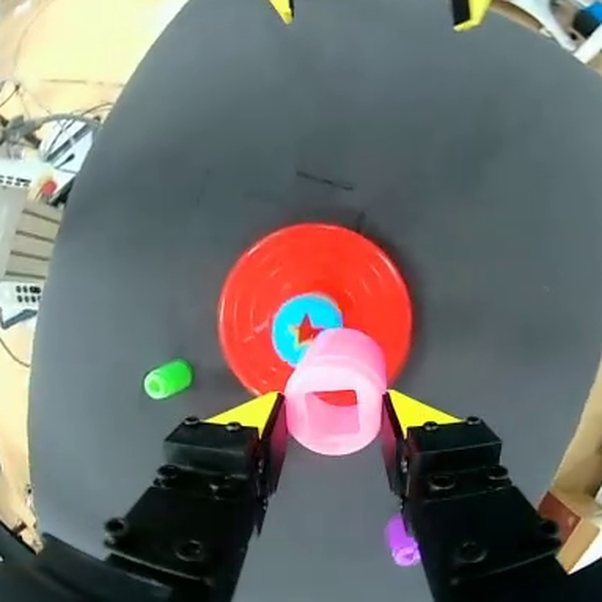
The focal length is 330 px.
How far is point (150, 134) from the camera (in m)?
0.306
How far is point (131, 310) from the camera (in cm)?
29.4
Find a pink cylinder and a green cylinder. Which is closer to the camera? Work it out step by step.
Pink cylinder: at (343, 360), depth ≈ 11.2 cm
Green cylinder: at (168, 379), depth ≈ 24.7 cm
Compare the depths: 11.2 < 24.7
Closer to the camera: pink cylinder
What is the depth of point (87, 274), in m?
0.295
